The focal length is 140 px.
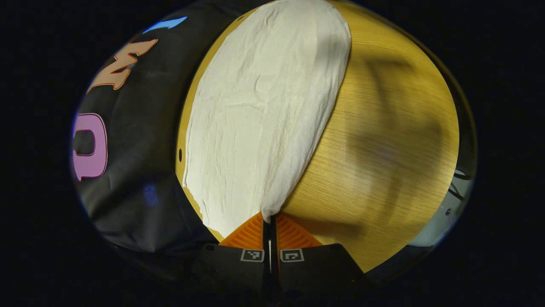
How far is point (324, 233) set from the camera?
0.328ft

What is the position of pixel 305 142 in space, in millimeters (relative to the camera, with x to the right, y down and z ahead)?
(27, -12, 107)

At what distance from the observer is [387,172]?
6.9 centimetres

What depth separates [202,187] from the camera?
255 millimetres

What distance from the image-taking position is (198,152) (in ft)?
0.89

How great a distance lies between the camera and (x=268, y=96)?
138 millimetres

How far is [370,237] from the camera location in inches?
2.78

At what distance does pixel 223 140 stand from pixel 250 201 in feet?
0.36

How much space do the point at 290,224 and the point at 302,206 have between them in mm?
23

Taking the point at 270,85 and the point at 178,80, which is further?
the point at 178,80

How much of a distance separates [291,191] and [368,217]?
0.07m

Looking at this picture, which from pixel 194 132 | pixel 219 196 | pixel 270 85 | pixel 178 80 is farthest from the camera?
pixel 178 80

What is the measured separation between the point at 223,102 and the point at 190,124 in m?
0.19

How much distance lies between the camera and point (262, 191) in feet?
0.47

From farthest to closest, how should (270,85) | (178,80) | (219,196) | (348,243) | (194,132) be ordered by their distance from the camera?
(178,80) → (194,132) → (219,196) → (270,85) → (348,243)

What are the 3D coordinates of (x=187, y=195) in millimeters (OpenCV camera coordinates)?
(-273, 146, 367)

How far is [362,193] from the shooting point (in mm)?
82

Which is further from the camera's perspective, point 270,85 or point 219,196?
point 219,196

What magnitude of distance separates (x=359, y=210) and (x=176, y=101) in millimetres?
696

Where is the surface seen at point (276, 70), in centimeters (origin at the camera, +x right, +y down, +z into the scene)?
(0.6, -11.2, 13.1)

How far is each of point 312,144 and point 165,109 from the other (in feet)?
2.08

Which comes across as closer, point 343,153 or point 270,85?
point 343,153

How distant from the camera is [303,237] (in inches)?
3.28
